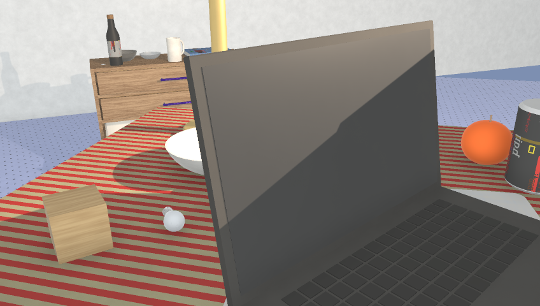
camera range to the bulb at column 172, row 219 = 50 cm
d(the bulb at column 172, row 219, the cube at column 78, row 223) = 10 cm
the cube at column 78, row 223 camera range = 45 cm
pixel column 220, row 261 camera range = 37 cm
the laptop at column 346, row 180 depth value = 45 cm
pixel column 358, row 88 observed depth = 45 cm
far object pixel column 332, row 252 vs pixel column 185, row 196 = pixel column 185, row 196
